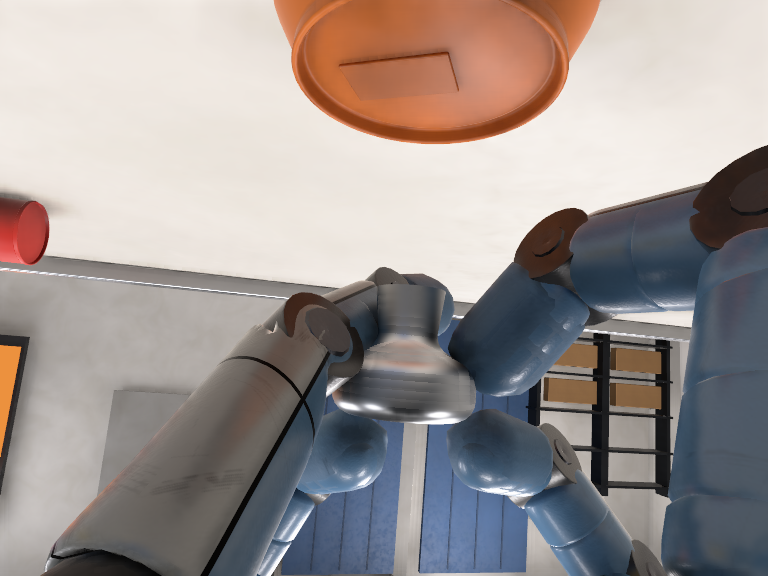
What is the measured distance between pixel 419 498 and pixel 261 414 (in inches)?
278.46

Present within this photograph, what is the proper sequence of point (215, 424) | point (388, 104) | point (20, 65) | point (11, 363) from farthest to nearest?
1. point (11, 363)
2. point (20, 65)
3. point (388, 104)
4. point (215, 424)

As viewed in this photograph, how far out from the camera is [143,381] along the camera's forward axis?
5.976 m

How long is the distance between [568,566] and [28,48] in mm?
281

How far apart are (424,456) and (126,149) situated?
6777 mm

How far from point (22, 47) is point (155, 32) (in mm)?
69

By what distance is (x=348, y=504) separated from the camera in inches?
243.32

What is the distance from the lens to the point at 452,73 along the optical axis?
0.340ft

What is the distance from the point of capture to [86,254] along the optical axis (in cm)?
73.9

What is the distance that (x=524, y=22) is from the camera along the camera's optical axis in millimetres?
88

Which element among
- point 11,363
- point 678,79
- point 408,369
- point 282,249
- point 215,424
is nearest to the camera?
point 215,424

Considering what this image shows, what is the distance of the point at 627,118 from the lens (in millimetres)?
231

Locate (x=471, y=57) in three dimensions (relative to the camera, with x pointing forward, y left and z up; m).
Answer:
(0.100, -0.018, 0.047)

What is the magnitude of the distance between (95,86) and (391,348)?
0.778 ft

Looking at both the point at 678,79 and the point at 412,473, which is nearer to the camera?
the point at 678,79

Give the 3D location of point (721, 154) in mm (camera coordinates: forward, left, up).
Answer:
(259, -179, 71)

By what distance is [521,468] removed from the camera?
0.354 ft

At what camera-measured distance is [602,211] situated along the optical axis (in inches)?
3.25

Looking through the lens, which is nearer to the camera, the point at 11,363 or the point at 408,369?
the point at 408,369

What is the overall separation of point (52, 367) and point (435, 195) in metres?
6.795

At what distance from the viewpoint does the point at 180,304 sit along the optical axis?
6183mm

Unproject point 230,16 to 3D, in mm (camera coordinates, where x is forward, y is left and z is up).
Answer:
(183, 58, 102)

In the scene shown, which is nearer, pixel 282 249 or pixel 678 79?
pixel 678 79
